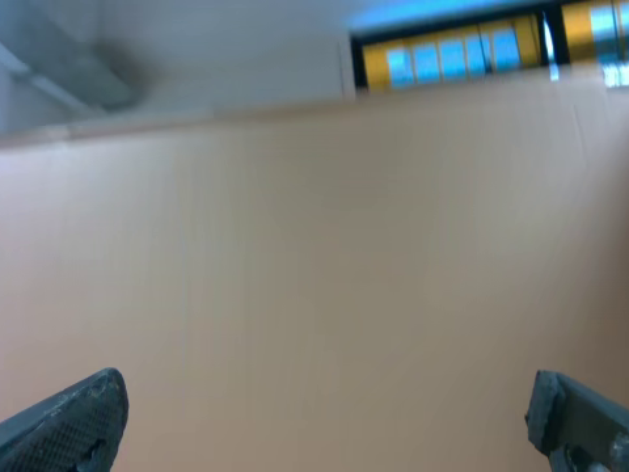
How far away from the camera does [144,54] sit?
294.1 centimetres

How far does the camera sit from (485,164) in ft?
2.150

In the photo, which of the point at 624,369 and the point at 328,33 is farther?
the point at 328,33

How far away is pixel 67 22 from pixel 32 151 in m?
2.461

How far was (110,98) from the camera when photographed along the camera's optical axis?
3.104m

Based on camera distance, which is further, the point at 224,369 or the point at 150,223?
the point at 150,223

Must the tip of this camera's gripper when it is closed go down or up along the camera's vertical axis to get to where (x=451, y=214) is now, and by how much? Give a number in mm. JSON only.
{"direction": "up", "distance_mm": 68}

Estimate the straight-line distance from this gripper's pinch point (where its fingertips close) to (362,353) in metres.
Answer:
0.561

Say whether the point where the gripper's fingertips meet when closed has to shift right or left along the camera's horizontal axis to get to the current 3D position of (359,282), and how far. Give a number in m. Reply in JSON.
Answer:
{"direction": "right", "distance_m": 0.066}

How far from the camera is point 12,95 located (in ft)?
9.633

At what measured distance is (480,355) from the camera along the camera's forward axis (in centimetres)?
60.1

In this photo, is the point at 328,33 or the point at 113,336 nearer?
the point at 113,336

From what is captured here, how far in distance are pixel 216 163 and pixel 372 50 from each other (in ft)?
7.048

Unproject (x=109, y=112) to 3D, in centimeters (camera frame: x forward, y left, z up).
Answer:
(315.4, 149.0, 90.3)

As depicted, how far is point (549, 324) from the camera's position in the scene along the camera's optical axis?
0.592 meters

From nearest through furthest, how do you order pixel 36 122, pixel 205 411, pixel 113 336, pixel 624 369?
pixel 624 369
pixel 205 411
pixel 113 336
pixel 36 122

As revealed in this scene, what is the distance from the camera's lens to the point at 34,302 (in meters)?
0.753

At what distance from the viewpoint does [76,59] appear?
288.7 cm

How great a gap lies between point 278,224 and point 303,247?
0.056 metres

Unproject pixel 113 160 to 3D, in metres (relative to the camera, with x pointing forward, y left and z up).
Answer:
(0.780, 0.361, 0.136)

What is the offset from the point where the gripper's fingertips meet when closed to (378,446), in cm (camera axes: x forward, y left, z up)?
(50.7, -8.7, -26.6)

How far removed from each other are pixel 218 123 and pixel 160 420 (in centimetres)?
49.6

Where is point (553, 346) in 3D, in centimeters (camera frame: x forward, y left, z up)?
(58.5, -34.0, -15.7)

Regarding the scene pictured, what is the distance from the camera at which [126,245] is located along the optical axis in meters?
0.741

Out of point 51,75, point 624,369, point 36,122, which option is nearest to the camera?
point 624,369

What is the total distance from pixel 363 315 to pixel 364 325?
0.016 metres

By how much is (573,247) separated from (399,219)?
25.9 centimetres
